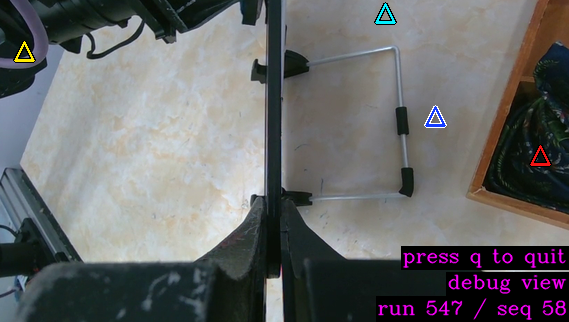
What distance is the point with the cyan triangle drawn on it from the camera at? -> 31.5 cm
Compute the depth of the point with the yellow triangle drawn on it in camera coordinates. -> 26.0 cm
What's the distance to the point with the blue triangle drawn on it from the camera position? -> 27.5 cm
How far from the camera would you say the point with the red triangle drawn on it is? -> 18.9 cm
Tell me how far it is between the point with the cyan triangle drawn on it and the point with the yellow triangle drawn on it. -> 34.2 cm
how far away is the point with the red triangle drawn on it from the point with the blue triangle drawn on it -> 9.7 cm
